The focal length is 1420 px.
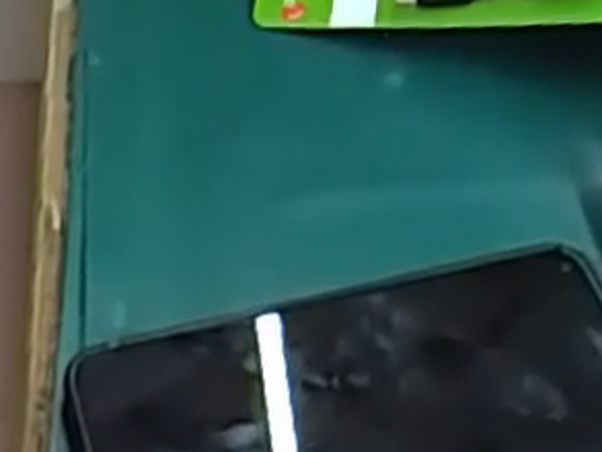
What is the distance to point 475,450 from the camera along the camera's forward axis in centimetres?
38.1

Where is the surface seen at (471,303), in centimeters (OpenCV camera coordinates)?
(4.9, 2.2, 41.4)

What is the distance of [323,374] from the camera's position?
1.290 feet

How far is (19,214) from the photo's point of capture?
1561mm

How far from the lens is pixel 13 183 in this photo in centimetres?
153.7

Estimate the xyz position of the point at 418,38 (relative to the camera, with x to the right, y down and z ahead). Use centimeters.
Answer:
(4.1, -6.6, 49.9)

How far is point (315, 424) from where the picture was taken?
0.38 metres

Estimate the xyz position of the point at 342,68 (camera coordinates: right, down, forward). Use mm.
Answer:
(15, -58, 521)

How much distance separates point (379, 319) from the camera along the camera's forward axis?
16.02 inches

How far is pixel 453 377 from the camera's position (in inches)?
15.54

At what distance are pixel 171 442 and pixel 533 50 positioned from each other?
0.20 meters

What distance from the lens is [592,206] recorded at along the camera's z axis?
0.47 metres

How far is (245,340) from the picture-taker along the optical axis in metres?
0.40

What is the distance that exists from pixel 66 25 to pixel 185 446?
0.623ft
